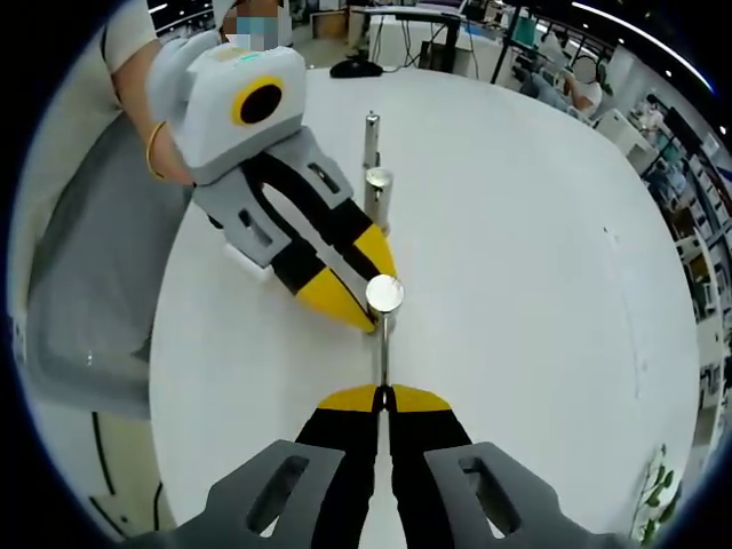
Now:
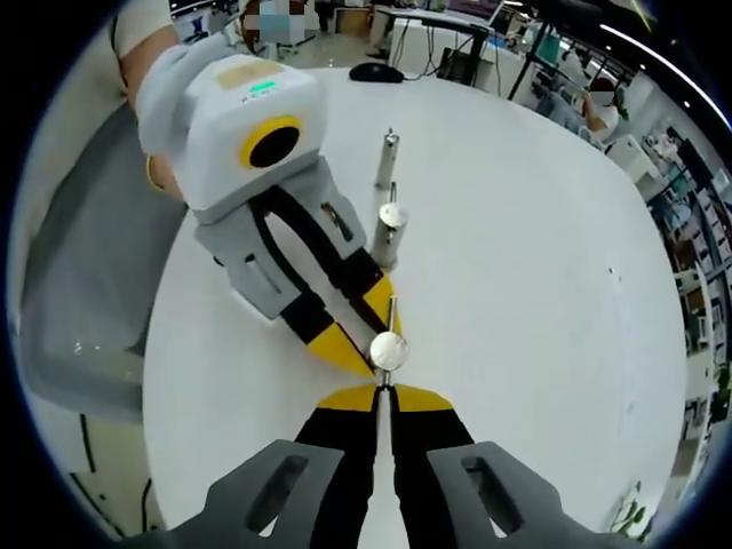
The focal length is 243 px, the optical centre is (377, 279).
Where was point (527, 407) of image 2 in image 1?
[538, 364]
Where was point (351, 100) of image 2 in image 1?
[333, 95]
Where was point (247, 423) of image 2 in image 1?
[253, 401]
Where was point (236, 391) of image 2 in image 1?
[241, 369]
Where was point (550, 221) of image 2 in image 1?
[537, 185]
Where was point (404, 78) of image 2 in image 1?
[383, 71]
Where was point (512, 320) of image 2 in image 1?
[510, 277]
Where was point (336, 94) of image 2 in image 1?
[318, 91]
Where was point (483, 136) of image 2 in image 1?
[463, 115]
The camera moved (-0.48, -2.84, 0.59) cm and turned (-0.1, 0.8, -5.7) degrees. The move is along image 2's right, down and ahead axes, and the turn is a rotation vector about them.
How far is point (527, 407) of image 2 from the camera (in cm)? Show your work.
Same point in image 1: (538, 364)
Lens distortion: too large to triangulate
Depth by eye ≈ 16.6 cm
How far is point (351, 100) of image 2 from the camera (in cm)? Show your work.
Same point in image 1: (333, 95)
Lens distortion: too large to triangulate
Depth by eye ≈ 31.9 cm
